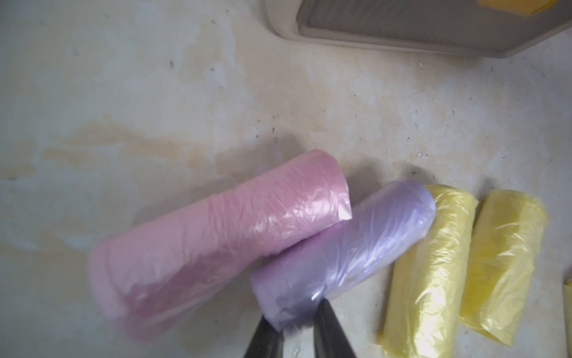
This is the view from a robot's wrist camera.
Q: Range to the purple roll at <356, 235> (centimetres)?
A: around 8.7 cm
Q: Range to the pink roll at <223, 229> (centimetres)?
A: around 7.7 cm
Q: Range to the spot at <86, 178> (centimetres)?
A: around 8.2 cm
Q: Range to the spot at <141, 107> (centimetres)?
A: around 8.9 cm
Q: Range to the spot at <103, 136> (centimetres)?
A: around 8.4 cm
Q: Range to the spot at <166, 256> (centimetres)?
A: around 7.0 cm
